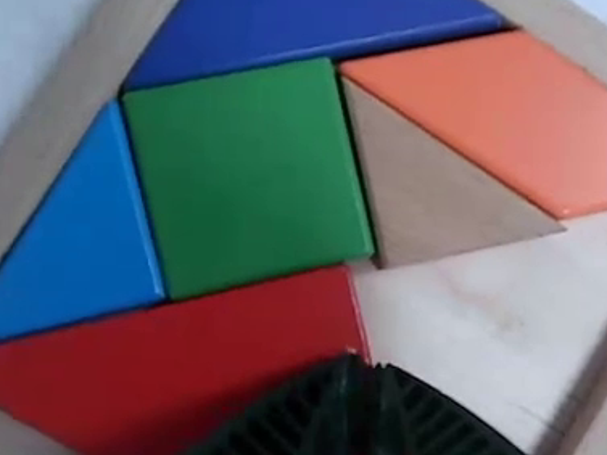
Question: distance from camera to the light blue triangle @ (76,250) in m?
Answer: 0.136 m

Question: 0.061 m — is the orange parallelogram @ (533,119) closer than that to the camera?
Answer: no

Question: How far does the green square @ (245,169) sit from the light blue triangle @ (76,250) in m?
Answer: 0.033 m

Question: What's the 3D distance the spot at (348,71) to the plain wood triangle @ (422,201) in m?
Answer: 0.028 m

Question: From where this photo was taken, how far away is the spot at (322,238) in m?
Answer: 0.136 m

